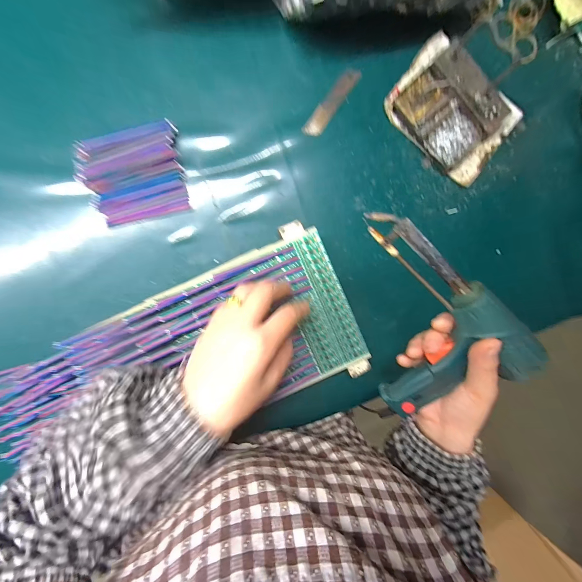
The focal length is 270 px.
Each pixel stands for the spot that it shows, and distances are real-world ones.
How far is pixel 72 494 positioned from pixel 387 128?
485 millimetres

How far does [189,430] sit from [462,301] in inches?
9.61

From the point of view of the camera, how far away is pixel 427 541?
194mm

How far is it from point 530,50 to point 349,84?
24.3cm

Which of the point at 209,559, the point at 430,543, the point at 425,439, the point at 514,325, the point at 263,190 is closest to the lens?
the point at 209,559

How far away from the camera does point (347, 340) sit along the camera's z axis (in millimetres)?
320

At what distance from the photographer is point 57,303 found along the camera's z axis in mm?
299

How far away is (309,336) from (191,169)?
237 millimetres

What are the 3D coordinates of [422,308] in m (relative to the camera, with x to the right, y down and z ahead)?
(0.166, 0.022, 0.340)

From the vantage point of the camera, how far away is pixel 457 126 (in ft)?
1.106

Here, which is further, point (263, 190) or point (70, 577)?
point (263, 190)

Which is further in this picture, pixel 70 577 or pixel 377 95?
pixel 377 95

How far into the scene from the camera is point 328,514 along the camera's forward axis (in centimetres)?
19.8

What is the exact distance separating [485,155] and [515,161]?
0.147 ft

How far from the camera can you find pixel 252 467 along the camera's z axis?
0.735 feet

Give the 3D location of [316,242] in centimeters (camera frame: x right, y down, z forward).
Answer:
(2.9, -5.6, 30.9)

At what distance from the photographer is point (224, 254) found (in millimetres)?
325

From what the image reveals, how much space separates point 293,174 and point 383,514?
341 millimetres

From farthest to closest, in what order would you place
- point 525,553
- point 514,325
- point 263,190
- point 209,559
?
point 525,553
point 263,190
point 514,325
point 209,559

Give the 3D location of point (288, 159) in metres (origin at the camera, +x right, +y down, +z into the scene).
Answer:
(-0.003, -0.159, 0.327)

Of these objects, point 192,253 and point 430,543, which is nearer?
point 430,543

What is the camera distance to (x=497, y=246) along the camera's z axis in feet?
1.177

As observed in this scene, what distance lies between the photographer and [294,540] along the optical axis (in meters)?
0.177
